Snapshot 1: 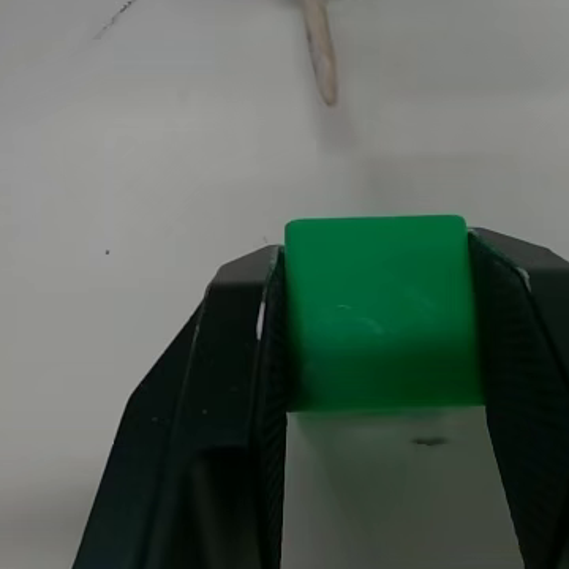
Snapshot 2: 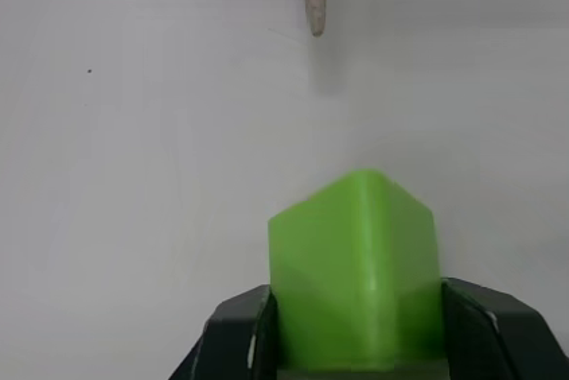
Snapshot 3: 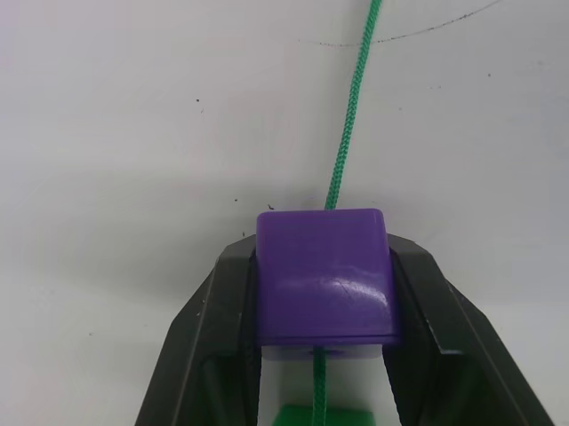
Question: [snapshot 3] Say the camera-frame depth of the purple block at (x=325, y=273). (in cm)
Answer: 7.2

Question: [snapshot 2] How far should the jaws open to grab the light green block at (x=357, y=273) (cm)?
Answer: 3.0

